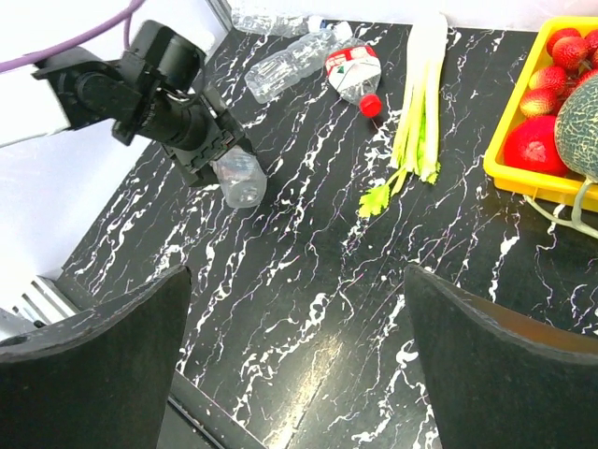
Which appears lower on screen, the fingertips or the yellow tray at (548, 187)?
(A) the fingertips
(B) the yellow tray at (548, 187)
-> (A) the fingertips
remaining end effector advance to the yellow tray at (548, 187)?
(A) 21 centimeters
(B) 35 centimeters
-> (A) 21 centimeters
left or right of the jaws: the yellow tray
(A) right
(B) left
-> (A) right
